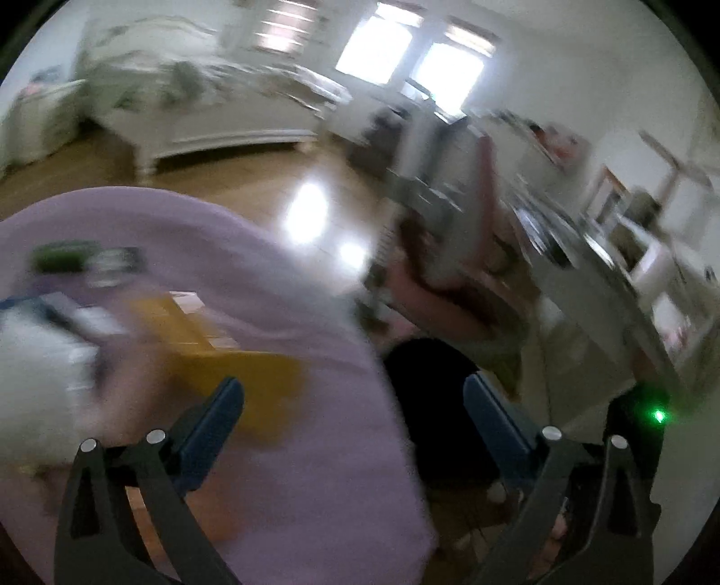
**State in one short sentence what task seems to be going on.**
Someone seems to be handling a yellow item among the things on a round table.

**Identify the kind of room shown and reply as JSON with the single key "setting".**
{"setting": "bedroom"}

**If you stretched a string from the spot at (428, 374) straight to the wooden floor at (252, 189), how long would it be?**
Approximately 152.0 centimeters.

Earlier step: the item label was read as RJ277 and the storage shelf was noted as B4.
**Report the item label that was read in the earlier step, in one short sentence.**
The item label was read as RJ277.

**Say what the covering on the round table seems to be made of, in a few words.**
Fabric, like a tablecloth

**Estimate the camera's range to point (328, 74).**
Approximately 274.8 centimeters.

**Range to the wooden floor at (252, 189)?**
Approximately 152.2 centimeters.

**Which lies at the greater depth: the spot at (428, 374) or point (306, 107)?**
Point (306, 107).

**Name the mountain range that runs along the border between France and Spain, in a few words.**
The Pyrenees

